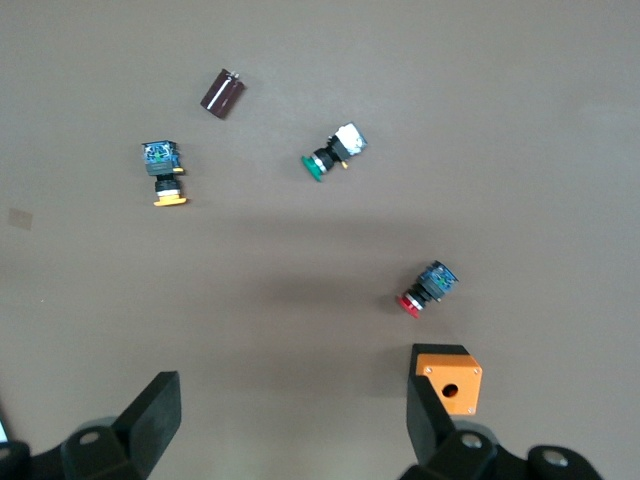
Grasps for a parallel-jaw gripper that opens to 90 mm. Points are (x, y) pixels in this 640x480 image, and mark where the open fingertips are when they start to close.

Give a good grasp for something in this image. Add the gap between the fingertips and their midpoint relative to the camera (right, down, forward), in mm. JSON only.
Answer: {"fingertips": [[207, 82], [241, 108]], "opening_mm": 51, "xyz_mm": [-120, -179, 474]}

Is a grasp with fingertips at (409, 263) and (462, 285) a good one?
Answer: Yes

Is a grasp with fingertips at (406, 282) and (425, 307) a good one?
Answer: Yes

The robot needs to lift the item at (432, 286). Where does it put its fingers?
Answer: [[410, 273], [435, 303]]

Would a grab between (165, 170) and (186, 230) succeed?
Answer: No

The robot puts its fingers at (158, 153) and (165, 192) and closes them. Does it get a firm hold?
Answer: No

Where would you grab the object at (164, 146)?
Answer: [[147, 177], [191, 168]]

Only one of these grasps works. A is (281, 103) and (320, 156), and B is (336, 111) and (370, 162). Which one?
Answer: B

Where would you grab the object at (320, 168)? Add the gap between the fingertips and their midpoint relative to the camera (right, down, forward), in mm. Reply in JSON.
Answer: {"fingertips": [[321, 134], [349, 173]], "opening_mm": 61, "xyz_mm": [16, -111, 492]}

